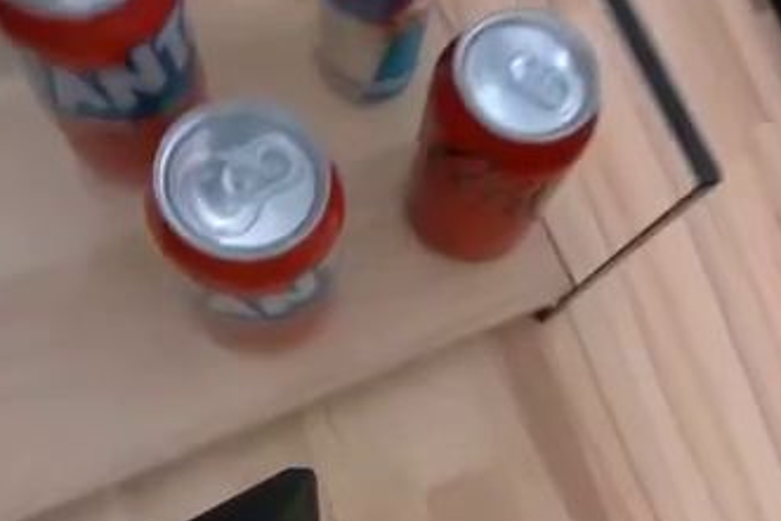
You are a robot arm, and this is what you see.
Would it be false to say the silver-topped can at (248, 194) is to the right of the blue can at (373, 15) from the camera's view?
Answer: Yes
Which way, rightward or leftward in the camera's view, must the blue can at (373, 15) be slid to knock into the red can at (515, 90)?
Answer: Rightward
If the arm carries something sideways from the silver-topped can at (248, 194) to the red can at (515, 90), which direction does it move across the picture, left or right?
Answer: Right
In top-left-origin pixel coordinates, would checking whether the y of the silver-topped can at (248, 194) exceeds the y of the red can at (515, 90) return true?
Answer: Yes
